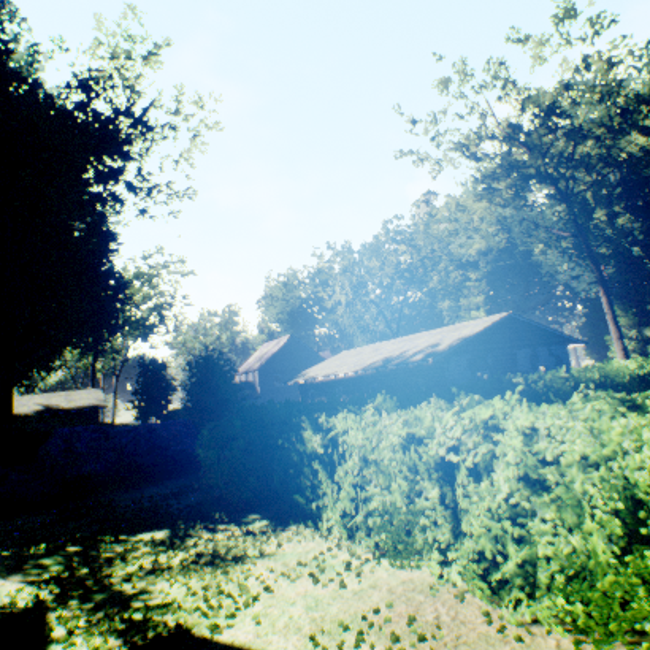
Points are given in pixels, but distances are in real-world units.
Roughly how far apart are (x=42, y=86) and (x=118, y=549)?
35.8m

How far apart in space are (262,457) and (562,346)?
24356 mm

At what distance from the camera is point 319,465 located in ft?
37.6

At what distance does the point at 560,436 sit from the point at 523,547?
1441 millimetres

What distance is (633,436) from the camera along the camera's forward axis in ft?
16.7

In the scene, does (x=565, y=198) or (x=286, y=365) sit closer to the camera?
(x=565, y=198)

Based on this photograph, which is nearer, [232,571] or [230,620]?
[230,620]

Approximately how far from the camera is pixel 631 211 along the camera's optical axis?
58746 mm

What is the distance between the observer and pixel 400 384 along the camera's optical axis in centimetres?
3144

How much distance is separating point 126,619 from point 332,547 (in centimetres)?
346

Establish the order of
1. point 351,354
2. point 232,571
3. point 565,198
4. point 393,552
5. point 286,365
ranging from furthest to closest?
point 286,365 → point 351,354 → point 565,198 → point 232,571 → point 393,552

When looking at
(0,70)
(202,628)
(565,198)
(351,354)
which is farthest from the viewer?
(351,354)

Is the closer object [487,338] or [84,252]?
[487,338]

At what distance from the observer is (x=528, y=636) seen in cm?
586

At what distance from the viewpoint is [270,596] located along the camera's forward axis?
8.12 metres

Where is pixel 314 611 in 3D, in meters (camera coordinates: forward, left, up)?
(7.39, 0.10, -3.78)

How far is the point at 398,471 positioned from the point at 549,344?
2594cm

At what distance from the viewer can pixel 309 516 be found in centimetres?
1180

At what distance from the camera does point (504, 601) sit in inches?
258

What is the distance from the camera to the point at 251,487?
13.8 m

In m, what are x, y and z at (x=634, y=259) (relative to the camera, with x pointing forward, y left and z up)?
(55.92, -36.05, 7.64)

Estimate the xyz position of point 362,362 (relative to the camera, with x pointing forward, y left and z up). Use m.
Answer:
(36.25, -2.75, -2.47)

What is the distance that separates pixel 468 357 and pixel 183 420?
15.2 m
